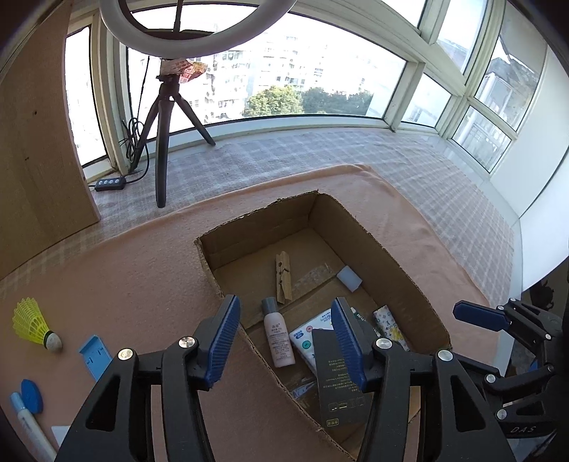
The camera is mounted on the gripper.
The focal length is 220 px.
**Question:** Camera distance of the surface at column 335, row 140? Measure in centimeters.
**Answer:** The surface at column 335, row 140 has a depth from the camera of 52.4 centimeters.

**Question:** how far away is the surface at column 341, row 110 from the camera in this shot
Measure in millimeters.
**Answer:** The distance between the lens and the surface at column 341, row 110 is 597 millimeters.

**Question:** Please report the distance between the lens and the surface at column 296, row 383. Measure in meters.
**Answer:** The depth of the surface at column 296, row 383 is 0.183 meters.

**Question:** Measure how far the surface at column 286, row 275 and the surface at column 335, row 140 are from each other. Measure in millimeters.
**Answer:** The distance of the surface at column 286, row 275 from the surface at column 335, row 140 is about 432 millimeters.

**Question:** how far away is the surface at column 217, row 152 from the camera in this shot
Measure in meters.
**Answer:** The distance from the camera to the surface at column 217, row 152 is 0.394 meters.

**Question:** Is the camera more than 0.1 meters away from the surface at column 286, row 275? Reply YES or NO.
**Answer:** YES

